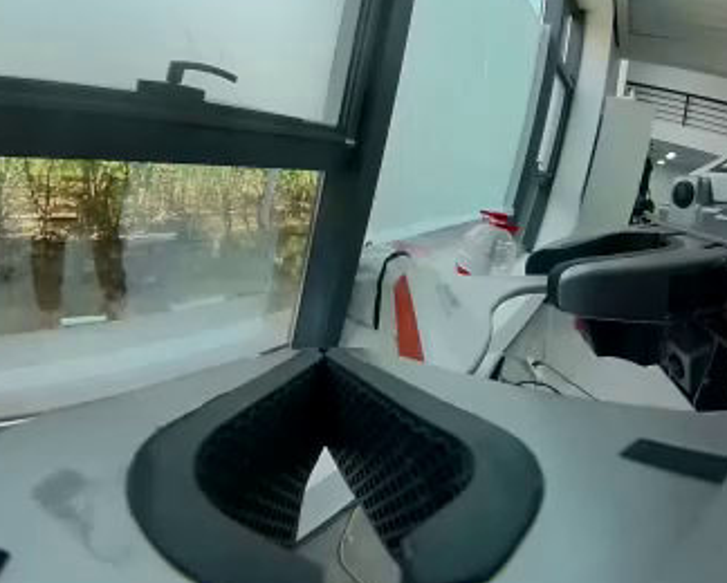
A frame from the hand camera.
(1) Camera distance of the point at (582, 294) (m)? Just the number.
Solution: 0.158
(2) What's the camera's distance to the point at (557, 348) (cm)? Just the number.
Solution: 231.8
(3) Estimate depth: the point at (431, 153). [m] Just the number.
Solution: 1.192
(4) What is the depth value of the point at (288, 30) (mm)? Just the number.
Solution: 548
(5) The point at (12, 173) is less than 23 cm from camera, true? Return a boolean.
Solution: False
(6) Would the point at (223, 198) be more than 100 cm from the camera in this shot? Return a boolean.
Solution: False
